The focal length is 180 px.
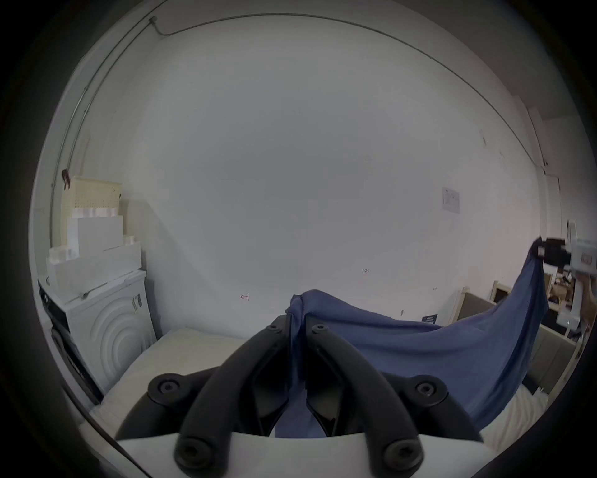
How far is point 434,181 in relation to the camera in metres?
0.912

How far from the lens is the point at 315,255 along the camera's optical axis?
902 millimetres

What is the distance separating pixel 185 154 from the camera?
2.626ft

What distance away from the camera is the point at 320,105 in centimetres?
81.7

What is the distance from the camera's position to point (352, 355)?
2.52 inches

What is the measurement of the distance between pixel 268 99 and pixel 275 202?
62.0 cm

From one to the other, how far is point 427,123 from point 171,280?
2.006 meters

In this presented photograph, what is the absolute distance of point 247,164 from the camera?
0.835 meters

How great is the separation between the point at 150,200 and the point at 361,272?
4.350 ft

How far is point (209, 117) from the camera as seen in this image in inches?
30.93

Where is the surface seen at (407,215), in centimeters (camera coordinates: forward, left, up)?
(91.9, -64.7, 14.3)

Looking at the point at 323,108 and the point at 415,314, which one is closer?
the point at 323,108

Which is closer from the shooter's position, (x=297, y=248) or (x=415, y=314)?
(x=297, y=248)

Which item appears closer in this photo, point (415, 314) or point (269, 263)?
point (269, 263)

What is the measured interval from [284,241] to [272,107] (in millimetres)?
760

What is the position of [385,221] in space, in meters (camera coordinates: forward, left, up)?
(0.912, -0.485, 0.100)

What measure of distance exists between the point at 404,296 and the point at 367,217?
0.587 m

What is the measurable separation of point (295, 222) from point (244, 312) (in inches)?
22.49

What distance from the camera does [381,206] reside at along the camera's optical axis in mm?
902

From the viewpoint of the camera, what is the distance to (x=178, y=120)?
767 mm

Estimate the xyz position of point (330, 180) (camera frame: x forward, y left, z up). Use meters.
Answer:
(0.869, -0.162, 0.304)
